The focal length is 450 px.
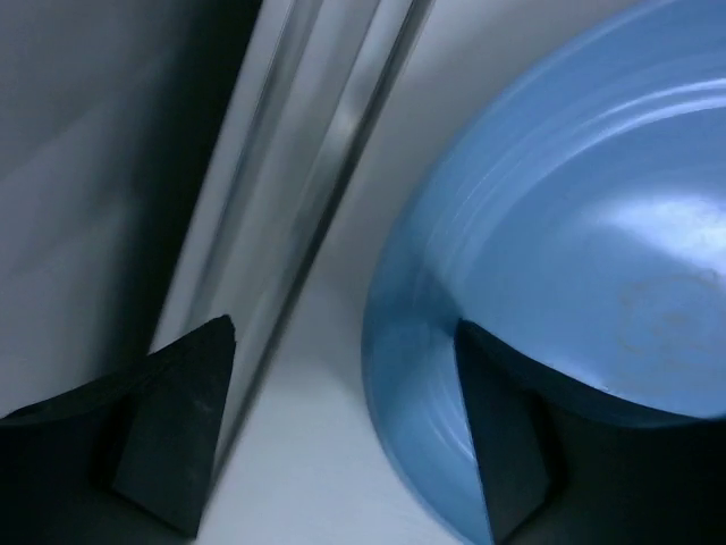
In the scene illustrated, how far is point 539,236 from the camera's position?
136 millimetres

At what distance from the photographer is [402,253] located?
13.9 centimetres

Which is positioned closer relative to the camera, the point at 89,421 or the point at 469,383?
the point at 89,421

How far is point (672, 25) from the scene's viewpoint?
11.4cm

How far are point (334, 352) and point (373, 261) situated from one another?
3.7 cm

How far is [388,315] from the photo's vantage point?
0.147 metres

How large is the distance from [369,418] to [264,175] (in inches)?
3.76

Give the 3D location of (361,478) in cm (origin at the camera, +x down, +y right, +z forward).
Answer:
(8.3, -0.2, 17.8)

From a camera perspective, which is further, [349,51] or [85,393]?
[349,51]

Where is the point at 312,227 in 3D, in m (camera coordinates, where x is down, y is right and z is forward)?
(-0.014, -0.017, 0.141)

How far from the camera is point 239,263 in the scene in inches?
5.85

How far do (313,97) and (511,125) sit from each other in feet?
0.185

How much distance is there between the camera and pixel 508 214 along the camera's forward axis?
0.134 metres

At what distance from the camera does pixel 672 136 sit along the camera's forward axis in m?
0.124

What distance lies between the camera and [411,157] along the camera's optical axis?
13.0 cm

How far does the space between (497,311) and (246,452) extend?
0.110 metres

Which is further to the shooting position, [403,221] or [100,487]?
[403,221]

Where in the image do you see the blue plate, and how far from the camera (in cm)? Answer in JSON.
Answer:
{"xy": [568, 228], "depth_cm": 13.5}
